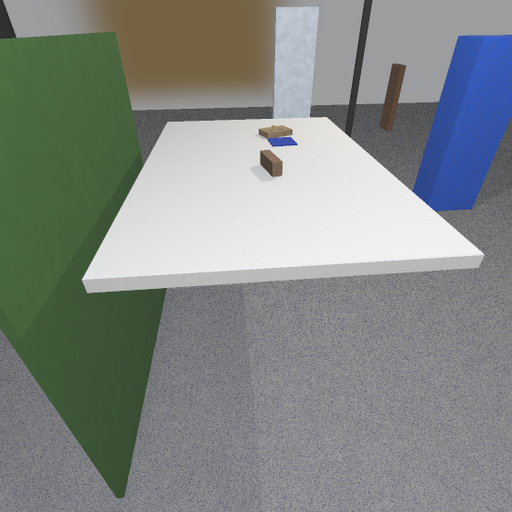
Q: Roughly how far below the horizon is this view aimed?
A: 36°
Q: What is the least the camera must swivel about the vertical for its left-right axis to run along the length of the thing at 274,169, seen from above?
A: 72°
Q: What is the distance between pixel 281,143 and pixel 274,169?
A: 26.2 cm
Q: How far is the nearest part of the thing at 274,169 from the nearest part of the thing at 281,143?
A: 14.2 cm
